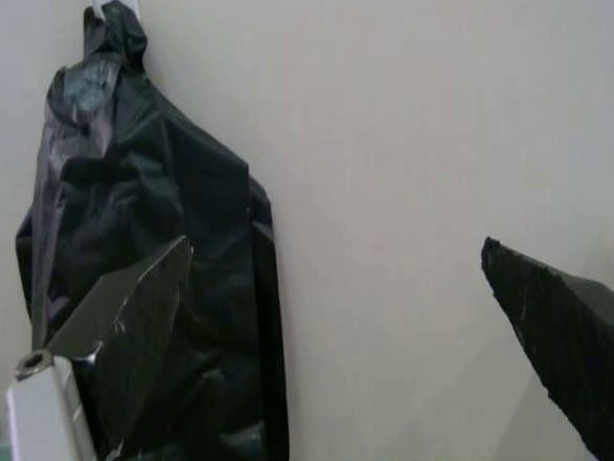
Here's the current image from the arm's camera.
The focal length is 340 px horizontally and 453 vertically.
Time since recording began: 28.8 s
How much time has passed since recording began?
28.8 seconds

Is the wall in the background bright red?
No, the wall is a pale, off-white or greyish colour.

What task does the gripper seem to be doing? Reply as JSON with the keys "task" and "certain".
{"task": "reaching for or handling a hanging plastic bag", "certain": false}

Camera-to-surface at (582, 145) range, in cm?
36.6 cm.

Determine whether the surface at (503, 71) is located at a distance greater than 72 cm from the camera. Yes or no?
No.

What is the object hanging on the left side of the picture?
It looks like a black plastic bag.

